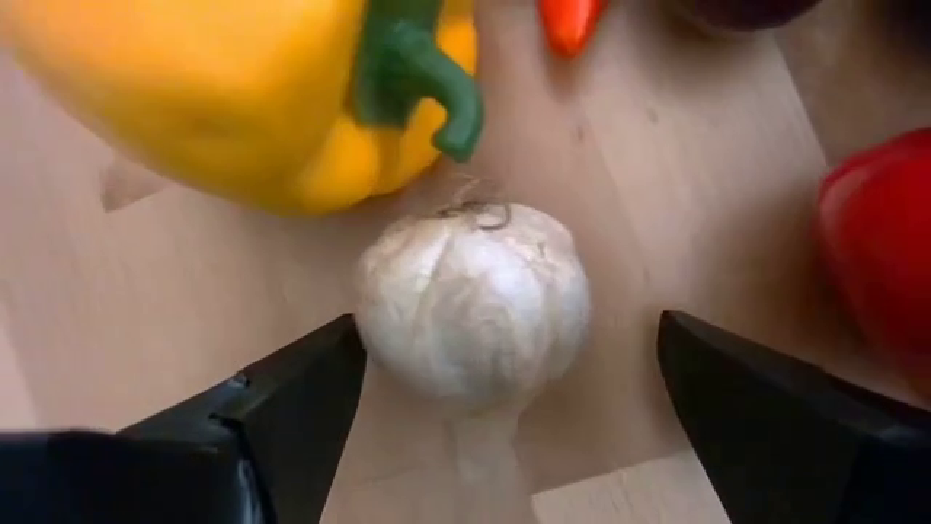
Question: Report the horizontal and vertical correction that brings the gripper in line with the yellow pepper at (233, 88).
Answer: 4.4 centimetres left and 5.5 centimetres up

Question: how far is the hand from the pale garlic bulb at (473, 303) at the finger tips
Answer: 2.9 centimetres

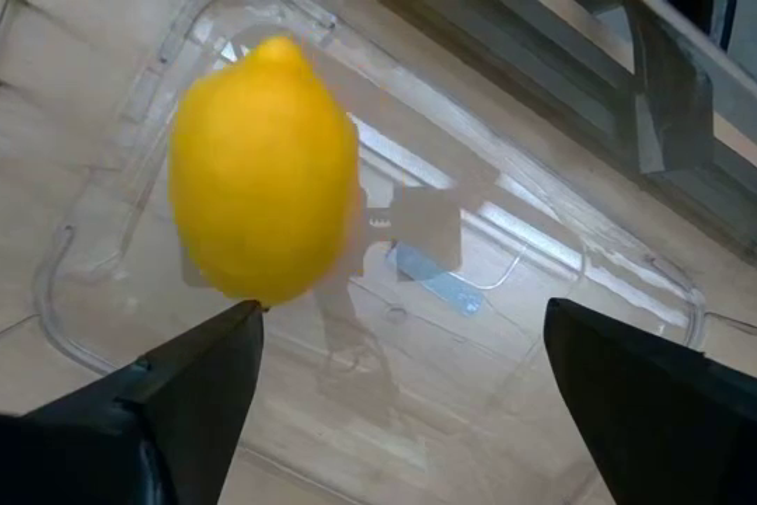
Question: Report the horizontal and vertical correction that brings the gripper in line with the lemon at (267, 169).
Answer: 3.3 centimetres left and 3.6 centimetres up

